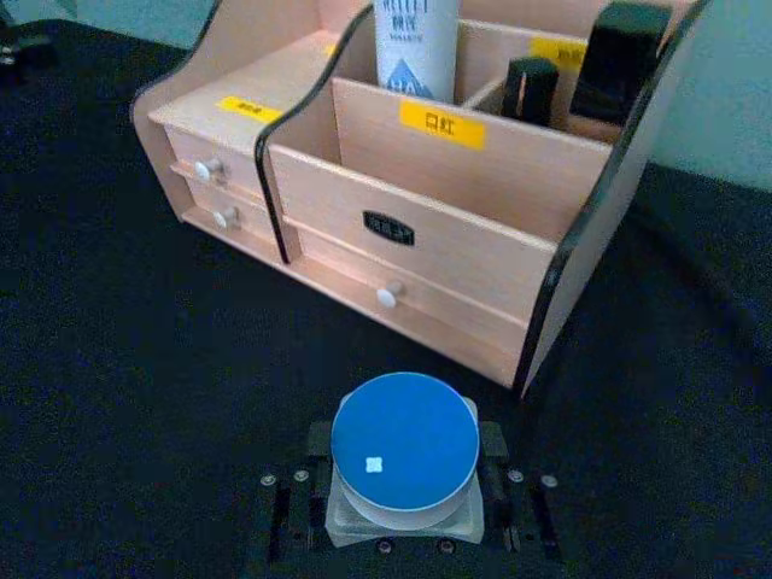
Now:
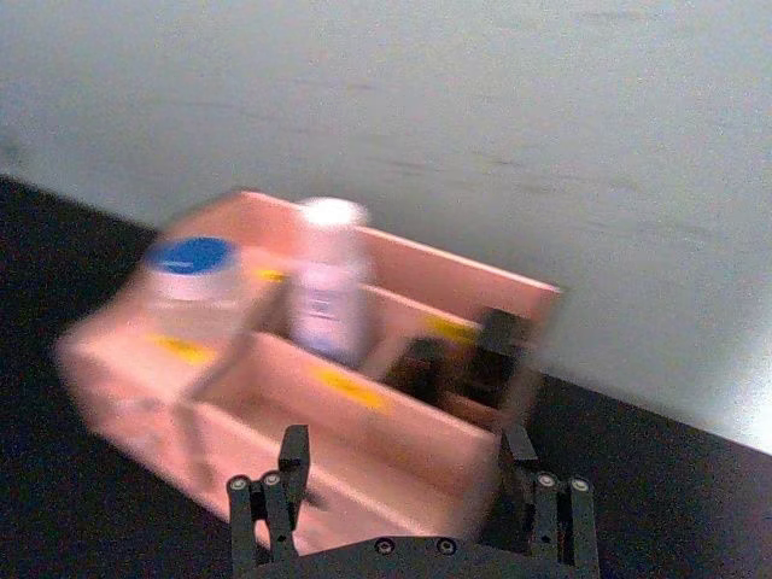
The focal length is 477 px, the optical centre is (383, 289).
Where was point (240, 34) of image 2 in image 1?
out of view
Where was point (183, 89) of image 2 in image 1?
out of view
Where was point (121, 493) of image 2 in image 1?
[208, 266]
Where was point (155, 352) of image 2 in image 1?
[227, 113]
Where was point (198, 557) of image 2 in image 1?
[287, 316]
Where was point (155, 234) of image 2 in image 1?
hidden
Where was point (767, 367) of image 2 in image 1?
out of view
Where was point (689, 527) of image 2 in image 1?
out of view
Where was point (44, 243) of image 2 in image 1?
[110, 69]
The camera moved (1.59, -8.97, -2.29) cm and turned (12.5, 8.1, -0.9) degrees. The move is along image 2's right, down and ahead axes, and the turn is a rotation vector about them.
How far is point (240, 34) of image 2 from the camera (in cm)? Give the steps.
In image 1: out of view, so can't triangulate
Depth ≈ 42.7 cm
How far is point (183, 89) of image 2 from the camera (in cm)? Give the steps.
In image 1: out of view, so can't triangulate
Depth ≈ 49.1 cm
